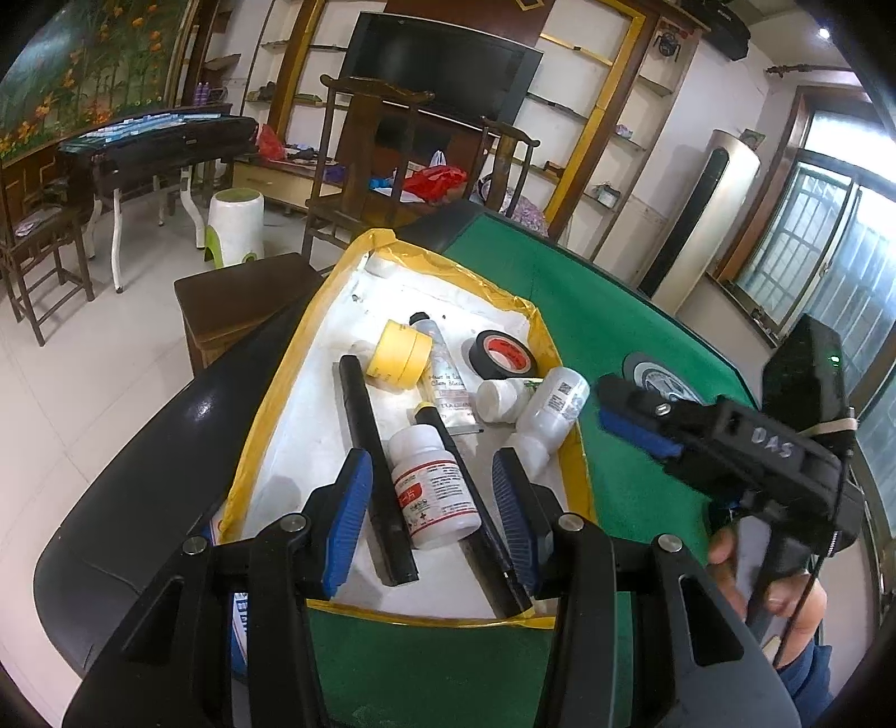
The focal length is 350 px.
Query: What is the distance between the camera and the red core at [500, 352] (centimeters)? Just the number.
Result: 28.3
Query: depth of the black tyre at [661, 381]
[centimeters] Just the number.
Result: 39.8
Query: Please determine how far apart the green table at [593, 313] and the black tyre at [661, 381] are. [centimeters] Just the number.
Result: 14.6
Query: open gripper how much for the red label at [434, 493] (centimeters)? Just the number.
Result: 3.1
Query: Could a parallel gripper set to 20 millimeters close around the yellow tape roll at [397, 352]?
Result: no
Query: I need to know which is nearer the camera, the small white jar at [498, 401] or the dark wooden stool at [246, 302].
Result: small white jar
